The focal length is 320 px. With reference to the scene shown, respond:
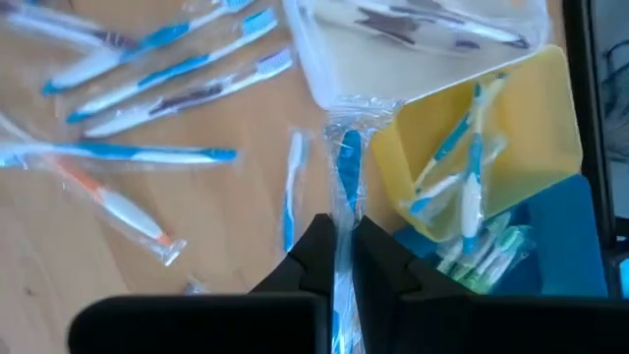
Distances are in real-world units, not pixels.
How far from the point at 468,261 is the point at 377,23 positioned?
26.5 centimetres

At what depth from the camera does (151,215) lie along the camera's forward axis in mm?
271

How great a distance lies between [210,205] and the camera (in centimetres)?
28.4

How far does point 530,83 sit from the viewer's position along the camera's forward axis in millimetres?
318

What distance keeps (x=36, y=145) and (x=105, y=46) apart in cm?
8.8

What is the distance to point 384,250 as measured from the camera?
0.259ft

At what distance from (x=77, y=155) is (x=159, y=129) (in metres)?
0.062

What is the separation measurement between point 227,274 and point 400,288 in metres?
0.262

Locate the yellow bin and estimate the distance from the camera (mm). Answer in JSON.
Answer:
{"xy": [537, 108], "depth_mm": 324}

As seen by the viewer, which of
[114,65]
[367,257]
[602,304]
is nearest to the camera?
[602,304]

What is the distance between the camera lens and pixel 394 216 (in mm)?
335

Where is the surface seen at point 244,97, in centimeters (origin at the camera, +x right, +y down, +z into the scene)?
(-6.1, -6.8, 28.1)

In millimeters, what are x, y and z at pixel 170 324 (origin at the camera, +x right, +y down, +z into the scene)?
(-15, 16, 34)

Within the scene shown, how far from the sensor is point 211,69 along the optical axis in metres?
0.269

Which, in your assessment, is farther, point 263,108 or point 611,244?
point 611,244

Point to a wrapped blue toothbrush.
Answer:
(347, 172)

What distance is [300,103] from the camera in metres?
0.294

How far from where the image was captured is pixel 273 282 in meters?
0.063
